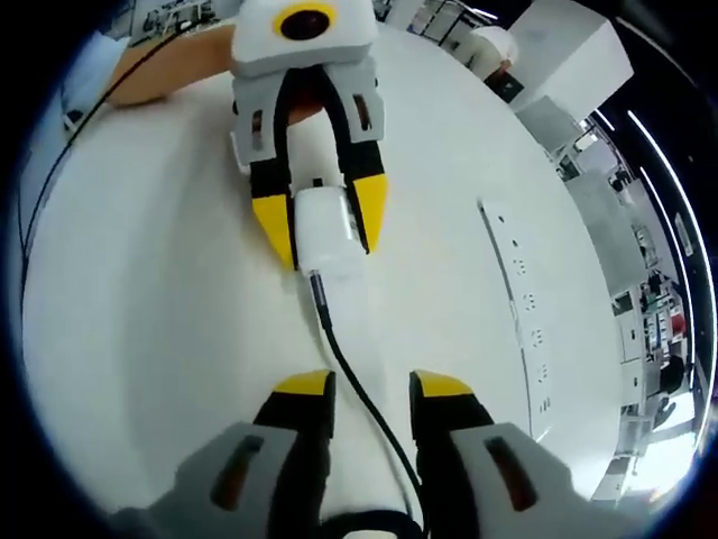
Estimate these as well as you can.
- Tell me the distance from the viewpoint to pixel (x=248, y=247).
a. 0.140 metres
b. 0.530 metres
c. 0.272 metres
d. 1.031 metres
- a
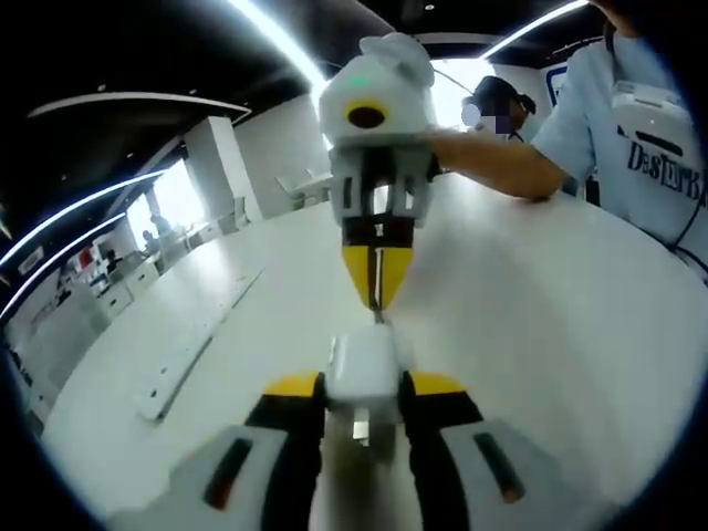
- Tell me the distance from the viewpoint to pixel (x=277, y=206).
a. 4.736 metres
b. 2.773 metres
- a
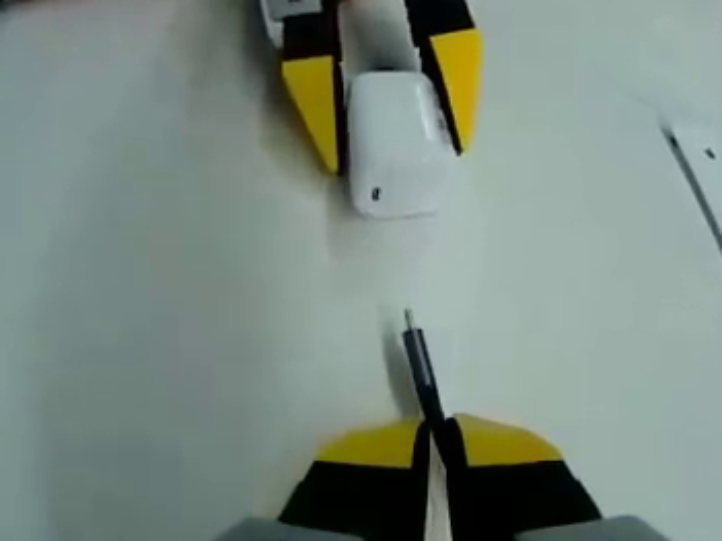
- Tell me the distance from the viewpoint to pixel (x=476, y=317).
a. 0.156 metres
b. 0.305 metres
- a
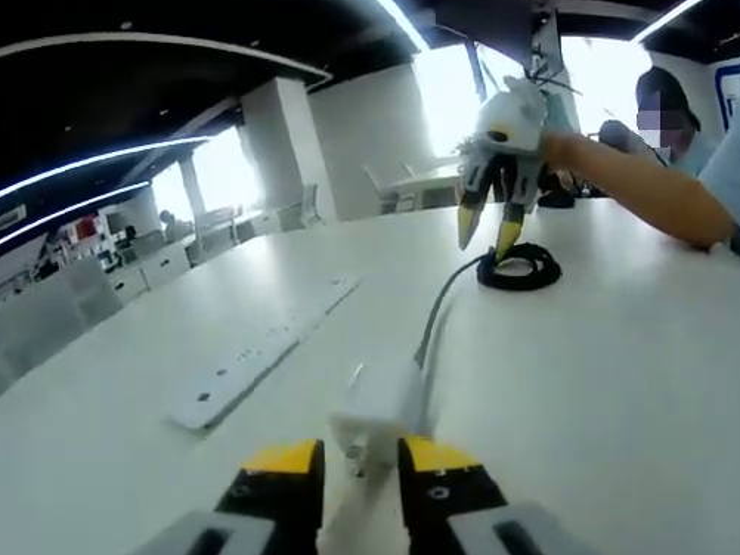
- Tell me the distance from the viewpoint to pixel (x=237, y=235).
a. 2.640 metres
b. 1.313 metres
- a
